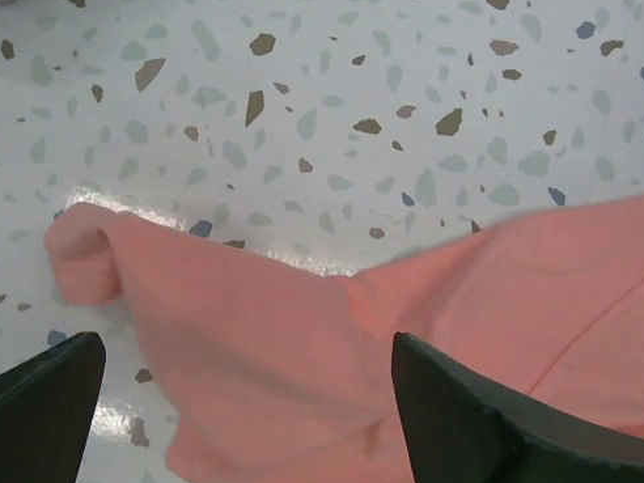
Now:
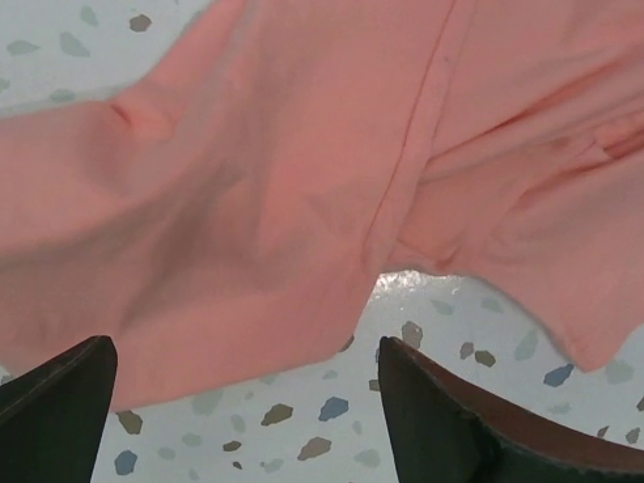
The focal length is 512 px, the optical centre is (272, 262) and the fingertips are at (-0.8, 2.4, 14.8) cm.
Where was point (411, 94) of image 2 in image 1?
[534, 376]
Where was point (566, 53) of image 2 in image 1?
out of view
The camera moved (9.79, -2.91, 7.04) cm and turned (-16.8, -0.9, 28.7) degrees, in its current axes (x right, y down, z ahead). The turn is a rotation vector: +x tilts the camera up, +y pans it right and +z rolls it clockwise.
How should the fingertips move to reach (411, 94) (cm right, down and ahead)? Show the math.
Match in image 1: (534, 376)
Lens distortion: small
Without the rotation = (534, 376) rotated by (16.8, 0.9, -28.7) degrees = (534, 86)
Disparity in x = 534 − 411 = 123 px
Pixels from centre = 534 − 272 = 262 px
Depth = (focal length × move right − pixels from centre × move ahead) / disparity = (512 × 9.79 − 262 × 7.04) / 123 = (5012.48 − 1844.48) / 123 = 3168 / 123 = 25.8 cm
Right of the camera = (x − centre x) × depth / focal length = (411 − 272) × 25.8 / 512 = 7.0 cm
Down from the camera = (y − centre y) × depth / focal length = (94 − 262) × 25.8 / 512 = -8.5 cm
Offset = (right, down, depth) − fingertips = (7.0, -8.5, 25.8) − (-0.8, 2.4, 14.8) = (7.8, -10.9, 11.0) cm
Between the fingers? no
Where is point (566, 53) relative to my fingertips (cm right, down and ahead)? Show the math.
Match in image 1: out of view, so can't triangulate
Depth ≈ 26.7 cm
Right of the camera ≈ 15.5 cm
Down from the camera ≈ -11.1 cm
Offset = (right, down, depth) − fingertips = (15.5, -11.1, 26.7) − (-0.8, 2.4, 14.8) = (16.3, -13.5, 11.9) cm
Between the fingers? no
